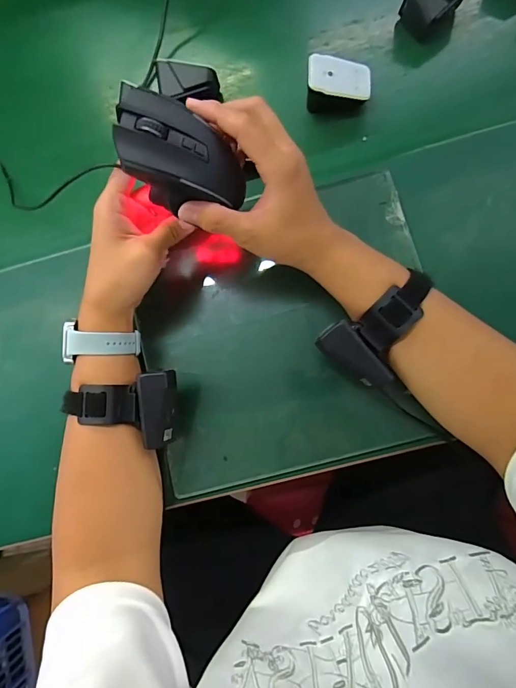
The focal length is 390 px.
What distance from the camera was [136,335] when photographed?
1.243 ft

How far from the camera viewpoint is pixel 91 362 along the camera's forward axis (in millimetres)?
355

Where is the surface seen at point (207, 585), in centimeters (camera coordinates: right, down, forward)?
(-7.8, 37.5, 60.9)

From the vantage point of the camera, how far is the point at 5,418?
43.0 centimetres

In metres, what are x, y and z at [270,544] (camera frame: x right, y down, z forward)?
(0.021, 0.319, 0.627)

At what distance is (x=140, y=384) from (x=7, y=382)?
0.19 m

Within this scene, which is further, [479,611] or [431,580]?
[431,580]

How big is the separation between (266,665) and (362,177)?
461 mm

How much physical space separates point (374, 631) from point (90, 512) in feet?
0.82

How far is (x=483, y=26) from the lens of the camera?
0.45 m

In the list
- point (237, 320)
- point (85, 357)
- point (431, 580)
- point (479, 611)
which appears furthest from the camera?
point (237, 320)

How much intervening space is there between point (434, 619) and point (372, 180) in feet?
1.30

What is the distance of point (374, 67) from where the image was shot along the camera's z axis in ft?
1.48

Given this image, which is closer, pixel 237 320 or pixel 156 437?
pixel 156 437

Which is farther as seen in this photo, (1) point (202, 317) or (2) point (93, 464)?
(1) point (202, 317)

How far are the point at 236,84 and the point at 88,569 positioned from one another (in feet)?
1.70

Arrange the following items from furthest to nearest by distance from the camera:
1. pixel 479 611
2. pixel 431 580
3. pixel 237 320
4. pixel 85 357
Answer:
1. pixel 237 320
2. pixel 85 357
3. pixel 431 580
4. pixel 479 611

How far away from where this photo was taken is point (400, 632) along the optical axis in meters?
0.29

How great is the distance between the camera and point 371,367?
1.114 ft

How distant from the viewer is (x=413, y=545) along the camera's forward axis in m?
0.37

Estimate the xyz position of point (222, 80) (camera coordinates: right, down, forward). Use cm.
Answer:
(-4.1, -30.8, 45.9)

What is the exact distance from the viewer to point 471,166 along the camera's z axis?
0.41m
